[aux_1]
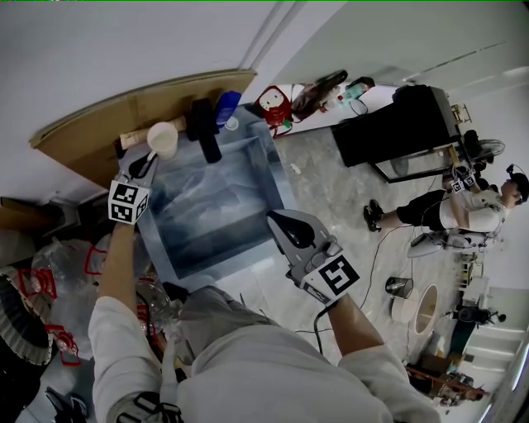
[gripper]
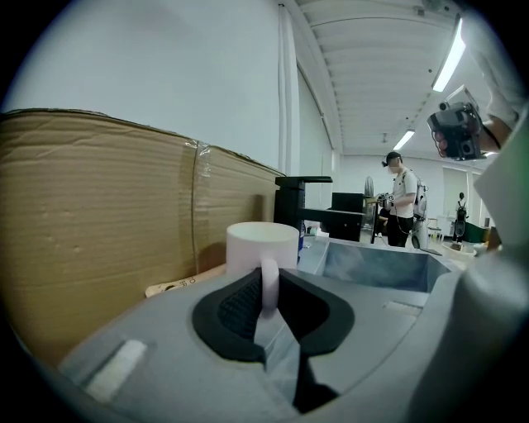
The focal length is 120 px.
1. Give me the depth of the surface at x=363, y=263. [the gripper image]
~0.318 metres.
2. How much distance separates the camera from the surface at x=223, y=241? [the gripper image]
~0.188 metres.
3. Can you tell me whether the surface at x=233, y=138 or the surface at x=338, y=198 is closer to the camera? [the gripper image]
The surface at x=233, y=138.
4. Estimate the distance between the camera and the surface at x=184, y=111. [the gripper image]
~0.142 metres.
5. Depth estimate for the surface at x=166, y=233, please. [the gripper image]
~0.119 metres.
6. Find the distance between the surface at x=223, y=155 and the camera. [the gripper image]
~0.176 metres.
